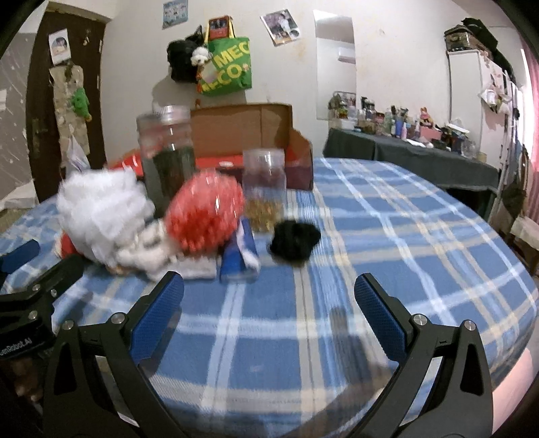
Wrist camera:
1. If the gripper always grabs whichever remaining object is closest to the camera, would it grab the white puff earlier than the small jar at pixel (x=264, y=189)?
yes
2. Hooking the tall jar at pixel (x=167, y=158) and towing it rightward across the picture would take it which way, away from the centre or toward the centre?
toward the centre
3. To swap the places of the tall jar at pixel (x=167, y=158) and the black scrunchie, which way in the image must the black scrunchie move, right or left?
left
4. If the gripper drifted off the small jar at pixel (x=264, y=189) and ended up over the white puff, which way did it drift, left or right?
left
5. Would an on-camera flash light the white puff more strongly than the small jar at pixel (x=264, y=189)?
yes
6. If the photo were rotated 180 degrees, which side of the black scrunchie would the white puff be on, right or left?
right
